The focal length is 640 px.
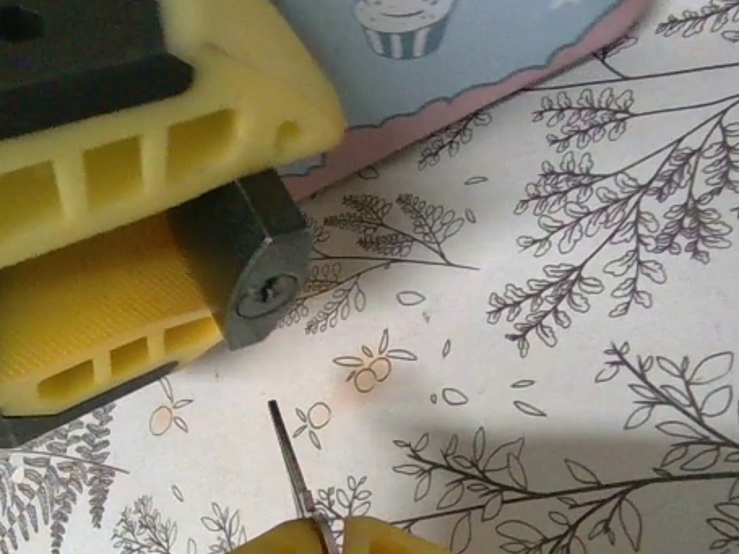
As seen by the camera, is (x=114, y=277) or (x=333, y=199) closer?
(x=114, y=277)

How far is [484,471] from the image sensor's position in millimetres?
106

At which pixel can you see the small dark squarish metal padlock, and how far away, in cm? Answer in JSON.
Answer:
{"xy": [260, 272], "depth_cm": 9.3}

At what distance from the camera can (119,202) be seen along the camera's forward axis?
0.256 ft

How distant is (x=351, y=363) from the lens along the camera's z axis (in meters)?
0.132

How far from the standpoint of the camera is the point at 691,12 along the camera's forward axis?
12.1 cm

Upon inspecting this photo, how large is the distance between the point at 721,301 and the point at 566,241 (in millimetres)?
27

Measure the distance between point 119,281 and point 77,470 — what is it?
0.316 ft

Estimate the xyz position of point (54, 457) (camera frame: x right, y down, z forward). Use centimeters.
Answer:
(-9.4, 5.4, 18.0)

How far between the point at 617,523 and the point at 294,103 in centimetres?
7.5

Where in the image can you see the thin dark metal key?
(294, 471)

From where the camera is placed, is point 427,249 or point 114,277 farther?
point 427,249

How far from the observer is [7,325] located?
0.094 metres

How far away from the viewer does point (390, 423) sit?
0.394 ft

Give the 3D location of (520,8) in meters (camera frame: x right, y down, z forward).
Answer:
(0.026, -0.046, 0.114)

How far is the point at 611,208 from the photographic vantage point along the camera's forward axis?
113 millimetres

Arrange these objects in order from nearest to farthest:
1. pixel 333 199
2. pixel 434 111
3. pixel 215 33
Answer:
pixel 215 33, pixel 434 111, pixel 333 199

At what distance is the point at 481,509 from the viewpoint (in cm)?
10.4

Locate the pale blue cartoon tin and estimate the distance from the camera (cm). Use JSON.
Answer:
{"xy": [447, 25], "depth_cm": 11.5}
